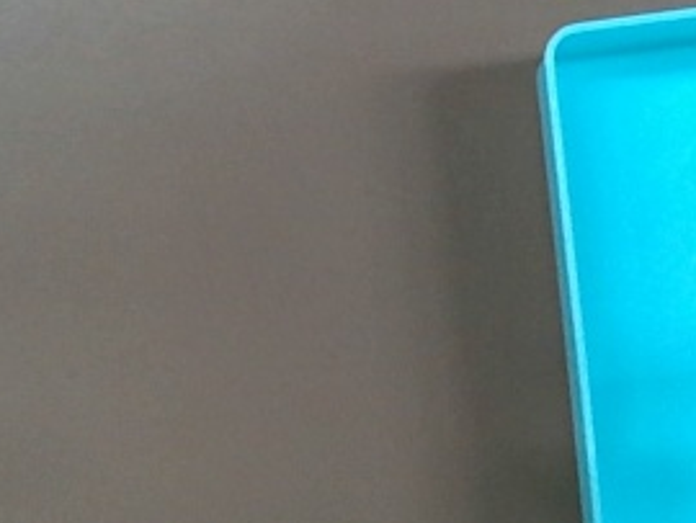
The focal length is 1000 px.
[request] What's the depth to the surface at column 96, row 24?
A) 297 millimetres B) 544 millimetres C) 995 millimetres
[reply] B
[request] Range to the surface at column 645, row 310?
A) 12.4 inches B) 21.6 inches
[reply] B
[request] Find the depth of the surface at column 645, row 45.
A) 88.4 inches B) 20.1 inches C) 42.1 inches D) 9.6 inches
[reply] B
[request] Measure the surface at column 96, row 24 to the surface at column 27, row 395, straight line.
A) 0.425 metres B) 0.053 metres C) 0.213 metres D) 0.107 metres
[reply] C
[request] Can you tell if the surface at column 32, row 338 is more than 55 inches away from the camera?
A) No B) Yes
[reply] A
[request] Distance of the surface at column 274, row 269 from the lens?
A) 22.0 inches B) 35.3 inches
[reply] A
